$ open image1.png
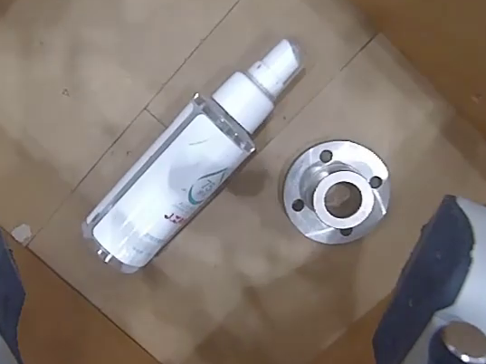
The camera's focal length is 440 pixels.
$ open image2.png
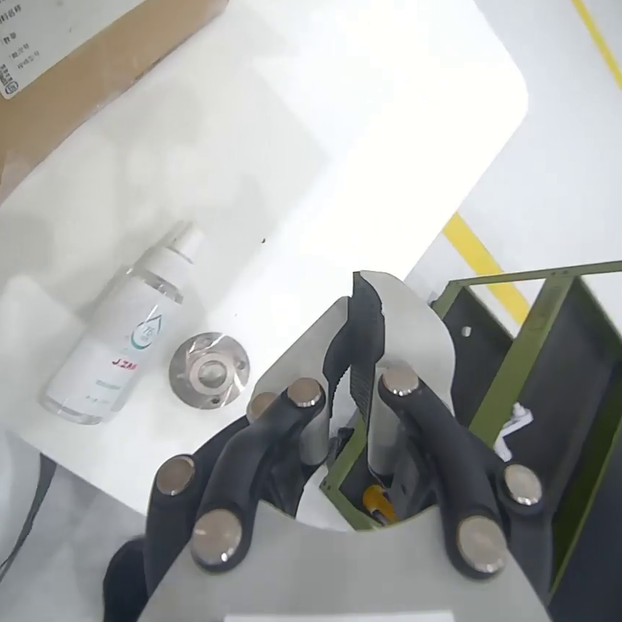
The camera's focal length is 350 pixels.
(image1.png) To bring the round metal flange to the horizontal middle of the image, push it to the left.
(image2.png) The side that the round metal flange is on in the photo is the left.
